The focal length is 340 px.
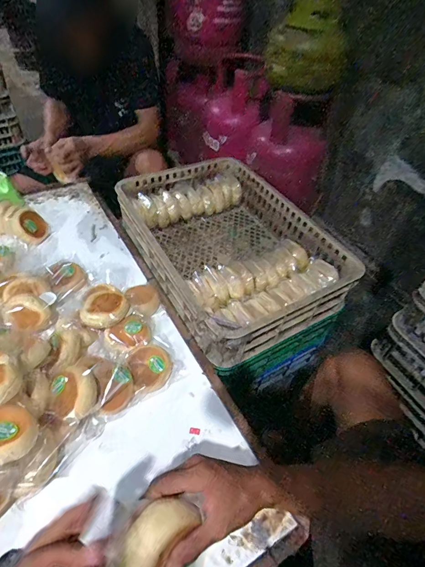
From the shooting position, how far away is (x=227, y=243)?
0.97 m

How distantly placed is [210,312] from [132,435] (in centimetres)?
28.3

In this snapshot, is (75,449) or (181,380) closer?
(75,449)

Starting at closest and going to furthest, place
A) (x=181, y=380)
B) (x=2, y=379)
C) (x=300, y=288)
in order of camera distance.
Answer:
1. (x=2, y=379)
2. (x=181, y=380)
3. (x=300, y=288)

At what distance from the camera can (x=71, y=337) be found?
0.66 meters

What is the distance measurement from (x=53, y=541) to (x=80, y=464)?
35.5cm

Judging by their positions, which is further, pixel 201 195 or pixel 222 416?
pixel 201 195

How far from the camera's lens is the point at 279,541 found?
529mm

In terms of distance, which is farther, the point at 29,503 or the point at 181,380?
the point at 181,380

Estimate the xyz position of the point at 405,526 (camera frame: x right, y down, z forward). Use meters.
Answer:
(0.277, 0.348, 0.481)

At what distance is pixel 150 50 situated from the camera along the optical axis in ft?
3.22

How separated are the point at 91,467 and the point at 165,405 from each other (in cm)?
16.5

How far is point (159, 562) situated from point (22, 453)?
11.25 inches

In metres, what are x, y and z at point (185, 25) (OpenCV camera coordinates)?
(-0.080, -0.772, 1.005)

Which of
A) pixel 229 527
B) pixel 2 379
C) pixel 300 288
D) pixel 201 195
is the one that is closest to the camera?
pixel 229 527

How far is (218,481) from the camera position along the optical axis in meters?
0.36

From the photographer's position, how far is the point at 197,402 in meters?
0.68

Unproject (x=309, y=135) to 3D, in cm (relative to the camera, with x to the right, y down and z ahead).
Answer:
(25.5, -38.7, 87.9)

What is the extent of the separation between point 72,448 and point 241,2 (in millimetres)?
1030

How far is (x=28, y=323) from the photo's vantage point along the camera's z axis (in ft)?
2.35

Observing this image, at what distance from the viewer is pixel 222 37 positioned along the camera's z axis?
0.90 meters

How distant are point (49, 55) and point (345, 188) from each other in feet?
3.28

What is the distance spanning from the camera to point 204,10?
3.035 feet
